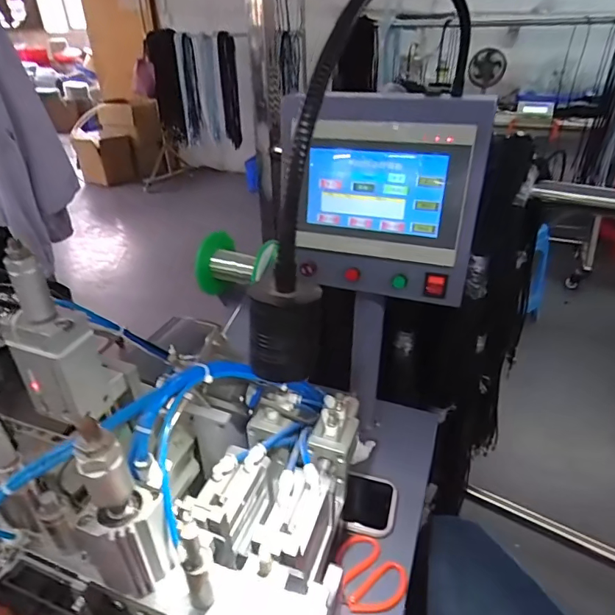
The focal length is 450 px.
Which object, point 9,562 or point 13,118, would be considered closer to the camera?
point 9,562

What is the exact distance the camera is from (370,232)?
511 mm

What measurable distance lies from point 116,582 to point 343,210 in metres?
0.40

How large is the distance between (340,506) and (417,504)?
16.2cm

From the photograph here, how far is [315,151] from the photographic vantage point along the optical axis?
50.3cm

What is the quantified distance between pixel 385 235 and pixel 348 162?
0.295 ft

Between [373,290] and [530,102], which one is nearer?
[373,290]

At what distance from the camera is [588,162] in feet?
7.05

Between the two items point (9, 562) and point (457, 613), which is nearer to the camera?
point (9, 562)

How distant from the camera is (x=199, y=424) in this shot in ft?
1.54

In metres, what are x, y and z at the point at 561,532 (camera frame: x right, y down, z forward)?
(0.514, 0.456, 0.903)

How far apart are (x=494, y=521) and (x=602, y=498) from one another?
490 millimetres

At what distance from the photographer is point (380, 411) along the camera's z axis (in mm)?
724

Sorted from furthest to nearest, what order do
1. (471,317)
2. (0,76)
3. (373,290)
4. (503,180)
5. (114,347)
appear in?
(114,347), (0,76), (471,317), (503,180), (373,290)

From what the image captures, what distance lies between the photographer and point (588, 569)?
3.573 feet

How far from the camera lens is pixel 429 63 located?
214.7 centimetres

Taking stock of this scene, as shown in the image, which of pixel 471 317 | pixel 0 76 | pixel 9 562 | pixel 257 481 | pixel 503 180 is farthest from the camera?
pixel 0 76

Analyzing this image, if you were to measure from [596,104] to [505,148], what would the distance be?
5.701 feet

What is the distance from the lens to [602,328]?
1.99 m

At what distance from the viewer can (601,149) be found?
2.09m

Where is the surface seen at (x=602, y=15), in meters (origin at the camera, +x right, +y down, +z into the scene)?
(0.923, -0.914, 1.395)

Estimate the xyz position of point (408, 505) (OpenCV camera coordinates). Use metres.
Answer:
(0.137, 0.269, 0.605)

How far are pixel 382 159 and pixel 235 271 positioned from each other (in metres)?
0.20
